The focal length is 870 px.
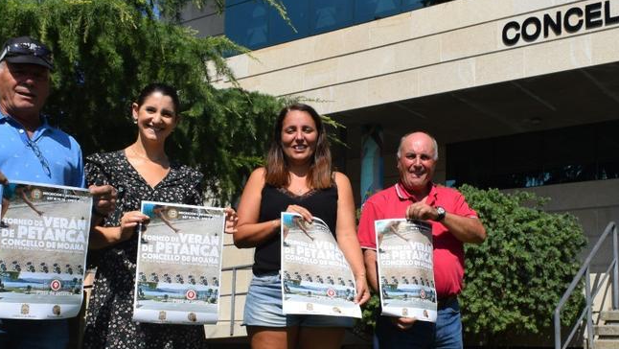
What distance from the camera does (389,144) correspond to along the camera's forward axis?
1678 centimetres

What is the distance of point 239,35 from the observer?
17.5 meters

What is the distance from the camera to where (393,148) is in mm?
16872

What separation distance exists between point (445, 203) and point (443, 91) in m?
9.68

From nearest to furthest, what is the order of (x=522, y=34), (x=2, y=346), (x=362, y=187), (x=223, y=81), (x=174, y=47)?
(x=2, y=346) → (x=174, y=47) → (x=223, y=81) → (x=522, y=34) → (x=362, y=187)

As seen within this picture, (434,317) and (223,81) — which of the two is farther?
(223,81)

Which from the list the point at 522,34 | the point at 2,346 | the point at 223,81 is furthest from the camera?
the point at 522,34

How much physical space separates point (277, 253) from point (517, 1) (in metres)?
10.3

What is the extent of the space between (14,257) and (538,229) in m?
8.71

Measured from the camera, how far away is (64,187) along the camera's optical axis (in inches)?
137

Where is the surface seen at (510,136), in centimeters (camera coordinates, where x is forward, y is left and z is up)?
(1624, -376, 71)

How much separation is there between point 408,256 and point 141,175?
4.35 feet

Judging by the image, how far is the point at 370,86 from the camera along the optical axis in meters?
14.9

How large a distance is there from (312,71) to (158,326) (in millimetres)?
12189

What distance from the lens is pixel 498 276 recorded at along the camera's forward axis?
34.7 feet

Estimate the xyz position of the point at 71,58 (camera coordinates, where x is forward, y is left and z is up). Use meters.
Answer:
(6.13, 1.66, 0.81)

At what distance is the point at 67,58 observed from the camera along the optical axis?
625cm

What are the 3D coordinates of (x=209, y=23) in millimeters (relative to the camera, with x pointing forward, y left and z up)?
(19139, 2182, 3285)

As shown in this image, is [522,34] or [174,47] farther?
[522,34]

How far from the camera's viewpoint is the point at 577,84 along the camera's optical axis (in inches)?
529

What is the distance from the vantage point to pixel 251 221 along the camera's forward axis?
428 cm

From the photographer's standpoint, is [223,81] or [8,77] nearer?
[8,77]

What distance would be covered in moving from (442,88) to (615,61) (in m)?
2.77
